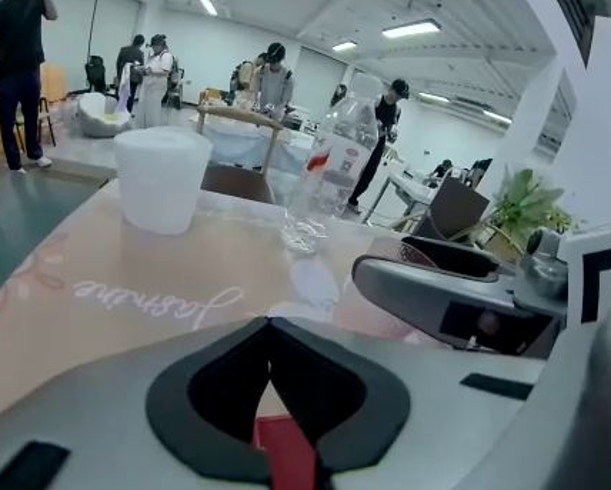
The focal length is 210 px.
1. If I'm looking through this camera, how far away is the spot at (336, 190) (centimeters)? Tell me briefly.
The camera is 23.4 cm from the spot at (336, 190).
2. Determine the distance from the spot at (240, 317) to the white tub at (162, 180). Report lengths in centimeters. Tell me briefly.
15.9 cm or so.
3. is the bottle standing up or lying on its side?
standing upright
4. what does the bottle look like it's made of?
clear plastic
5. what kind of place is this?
it's a big, bright indoor room with white walls, tables and several people working in the background.
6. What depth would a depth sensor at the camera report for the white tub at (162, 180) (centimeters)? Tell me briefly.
I'd say 18.3 cm.
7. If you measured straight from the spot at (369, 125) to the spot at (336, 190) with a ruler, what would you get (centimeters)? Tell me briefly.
Around 7.8 cm.
